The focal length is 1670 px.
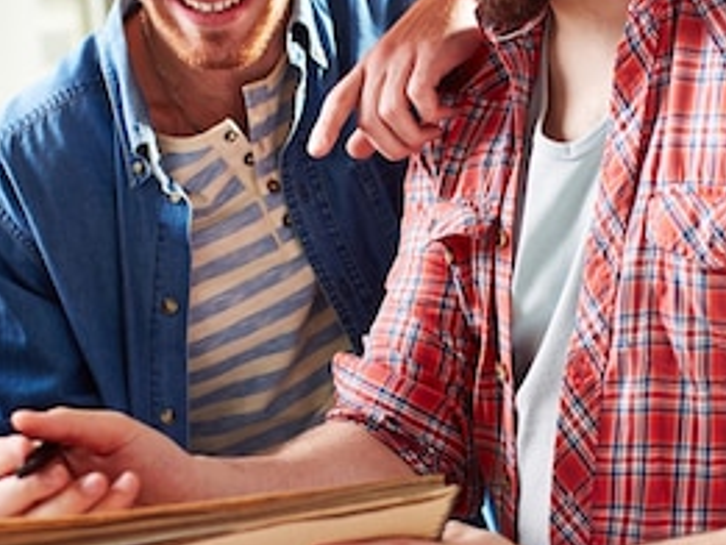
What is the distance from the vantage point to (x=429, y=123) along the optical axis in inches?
65.2

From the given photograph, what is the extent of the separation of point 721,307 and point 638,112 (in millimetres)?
190

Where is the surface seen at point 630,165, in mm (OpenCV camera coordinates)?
(234, -94, 1460)

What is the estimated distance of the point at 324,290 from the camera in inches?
75.1

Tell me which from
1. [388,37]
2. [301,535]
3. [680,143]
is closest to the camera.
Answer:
[301,535]

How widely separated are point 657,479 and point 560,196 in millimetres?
286

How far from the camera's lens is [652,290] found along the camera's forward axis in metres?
1.43

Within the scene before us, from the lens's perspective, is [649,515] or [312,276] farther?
[312,276]

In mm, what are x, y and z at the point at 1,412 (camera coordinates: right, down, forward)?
(-402, 157, 1863)

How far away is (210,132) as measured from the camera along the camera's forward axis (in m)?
1.92

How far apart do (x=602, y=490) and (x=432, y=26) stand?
541 millimetres

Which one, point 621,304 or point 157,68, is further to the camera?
point 157,68

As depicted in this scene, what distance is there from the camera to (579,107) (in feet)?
5.19

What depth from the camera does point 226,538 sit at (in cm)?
102

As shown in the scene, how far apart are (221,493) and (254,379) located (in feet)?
1.54

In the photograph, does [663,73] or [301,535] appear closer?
[301,535]

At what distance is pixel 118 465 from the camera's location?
1.37 m

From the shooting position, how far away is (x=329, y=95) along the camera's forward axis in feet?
5.96

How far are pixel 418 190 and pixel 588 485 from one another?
37 centimetres

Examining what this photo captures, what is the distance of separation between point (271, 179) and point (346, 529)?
2.92 ft

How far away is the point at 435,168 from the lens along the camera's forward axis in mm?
1661

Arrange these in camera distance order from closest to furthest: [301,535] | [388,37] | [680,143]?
[301,535] → [680,143] → [388,37]

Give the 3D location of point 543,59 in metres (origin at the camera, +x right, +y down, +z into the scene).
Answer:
(0.18, -0.21, 1.63)
